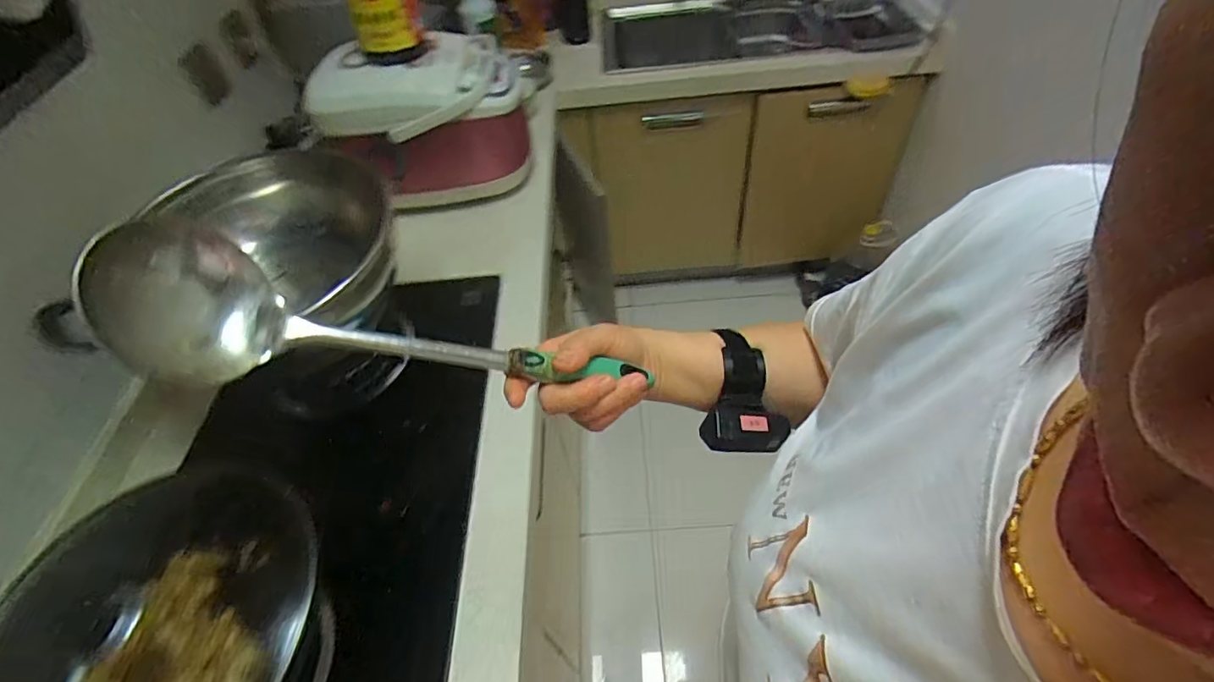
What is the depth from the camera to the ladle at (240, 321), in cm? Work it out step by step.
Edge pixels: (152, 220), (654, 381)
True size parallel to the image plane ~ 33.1 cm
Size in the image = sqrt((654 - 152)**2 + (381 - 220)**2) = 527 px
Focal length ~ 540 px
Depth = focal length * true size / size in the image = 540 * 33.1 / 527 = 33.9 cm
